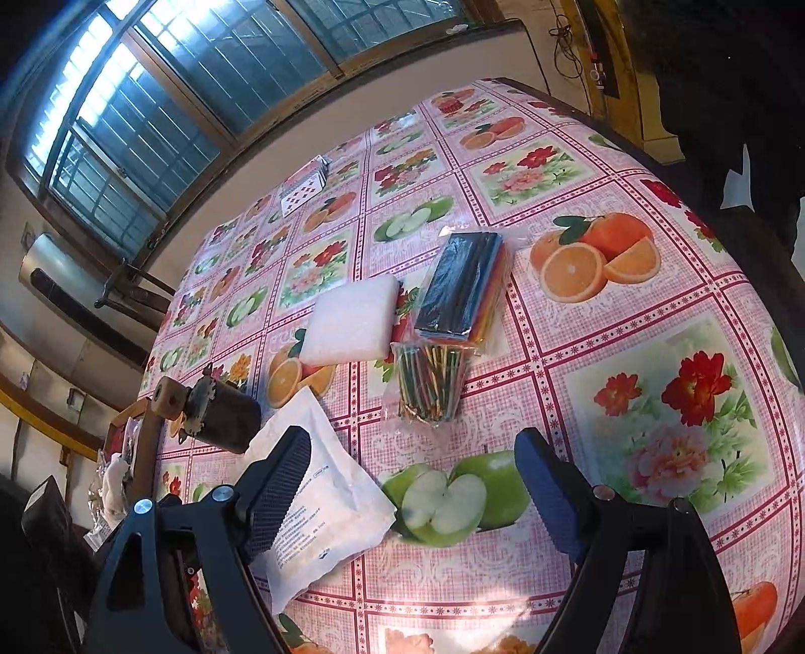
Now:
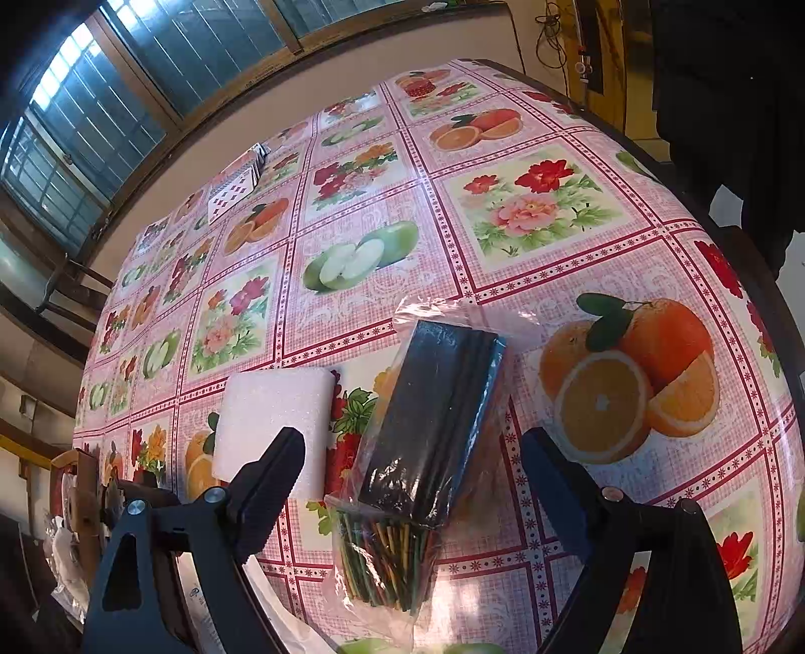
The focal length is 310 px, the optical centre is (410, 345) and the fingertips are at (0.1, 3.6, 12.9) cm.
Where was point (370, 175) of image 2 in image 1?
[418, 171]
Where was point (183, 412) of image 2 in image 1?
[271, 336]
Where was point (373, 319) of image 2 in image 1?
[425, 249]
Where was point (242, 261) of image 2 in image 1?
[321, 234]
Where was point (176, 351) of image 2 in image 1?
[263, 301]
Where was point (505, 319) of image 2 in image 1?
[508, 236]
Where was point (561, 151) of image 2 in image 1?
[549, 140]
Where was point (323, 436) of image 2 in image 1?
[390, 317]
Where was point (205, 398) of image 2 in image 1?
[293, 321]
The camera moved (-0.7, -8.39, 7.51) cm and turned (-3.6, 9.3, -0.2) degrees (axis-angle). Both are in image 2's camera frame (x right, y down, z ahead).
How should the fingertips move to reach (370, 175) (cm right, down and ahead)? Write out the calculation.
In image 1: (418, 171)
Lens distortion: too large to triangulate
Depth ≈ 25.1 cm
Right of the camera ≈ -3.6 cm
Down from the camera ≈ -15.6 cm
Offset = (right, down, depth) − fingertips = (-3.6, -15.6, 25.1) − (0.1, 3.6, 12.9) = (-3.7, -19.2, 12.2) cm
Would closing now pinch that exact spot? no
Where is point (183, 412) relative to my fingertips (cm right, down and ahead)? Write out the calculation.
In image 1: (271, 336)
Lens distortion: too large to triangulate
Depth ≈ 20.3 cm
Right of the camera ≈ -18.9 cm
Down from the camera ≈ 5.6 cm
Offset = (right, down, depth) − fingertips = (-18.9, 5.6, 20.3) − (0.1, 3.6, 12.9) = (-19.0, 2.0, 7.4) cm
Would closing now pinch that exact spot? no
